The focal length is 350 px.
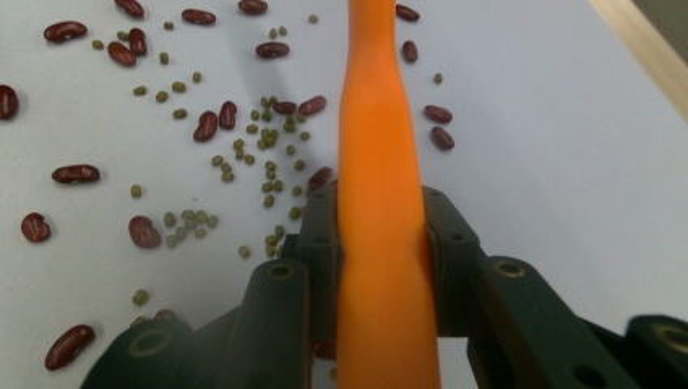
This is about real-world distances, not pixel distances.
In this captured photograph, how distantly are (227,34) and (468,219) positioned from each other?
0.521 feet

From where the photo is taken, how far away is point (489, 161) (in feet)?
0.633

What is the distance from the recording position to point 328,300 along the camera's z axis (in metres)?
0.076

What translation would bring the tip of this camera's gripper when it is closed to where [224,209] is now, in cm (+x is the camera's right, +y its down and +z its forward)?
(-5.9, 0.0, 3.8)

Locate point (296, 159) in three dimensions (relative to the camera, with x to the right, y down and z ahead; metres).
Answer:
(-0.022, -0.016, 0.167)

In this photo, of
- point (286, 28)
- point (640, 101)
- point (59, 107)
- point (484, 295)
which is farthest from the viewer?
point (640, 101)

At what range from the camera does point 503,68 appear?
0.226 metres

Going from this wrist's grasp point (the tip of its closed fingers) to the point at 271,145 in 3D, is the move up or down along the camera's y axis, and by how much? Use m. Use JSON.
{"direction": "up", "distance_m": 0.029}

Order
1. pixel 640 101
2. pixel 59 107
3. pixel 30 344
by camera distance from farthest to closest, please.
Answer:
pixel 640 101 > pixel 59 107 > pixel 30 344

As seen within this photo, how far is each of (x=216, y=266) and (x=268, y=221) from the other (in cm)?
2.8

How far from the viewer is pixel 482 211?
0.179m

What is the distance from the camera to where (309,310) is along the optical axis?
0.062m

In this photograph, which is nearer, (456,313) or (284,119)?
(456,313)

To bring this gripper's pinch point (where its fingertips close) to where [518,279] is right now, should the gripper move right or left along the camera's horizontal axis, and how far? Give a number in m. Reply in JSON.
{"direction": "right", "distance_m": 0.024}

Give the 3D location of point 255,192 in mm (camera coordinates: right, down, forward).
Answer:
(-39, -1, 156)

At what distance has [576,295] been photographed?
17.1cm

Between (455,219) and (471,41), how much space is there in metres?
0.191

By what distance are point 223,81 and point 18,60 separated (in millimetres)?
87

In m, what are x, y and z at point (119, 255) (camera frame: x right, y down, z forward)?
(-0.086, 0.024, 0.134)

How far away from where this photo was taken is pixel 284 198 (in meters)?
0.158

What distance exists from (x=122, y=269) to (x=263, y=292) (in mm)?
98

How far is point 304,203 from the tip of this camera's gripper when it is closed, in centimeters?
5.3

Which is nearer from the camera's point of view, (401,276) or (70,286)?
(401,276)

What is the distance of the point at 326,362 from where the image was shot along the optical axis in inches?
4.86

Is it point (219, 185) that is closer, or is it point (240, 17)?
point (219, 185)

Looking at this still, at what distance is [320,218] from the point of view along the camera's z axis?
87 mm
